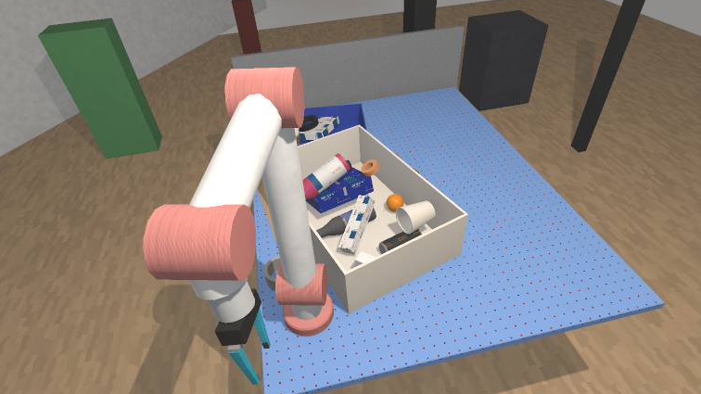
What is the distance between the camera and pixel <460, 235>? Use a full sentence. Pixel <460, 235> appears at a camera distance of 1.17 metres.
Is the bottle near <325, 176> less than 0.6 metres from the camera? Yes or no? no
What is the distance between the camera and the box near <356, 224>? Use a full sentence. The box near <356, 224> sits 1.25 metres from the camera.
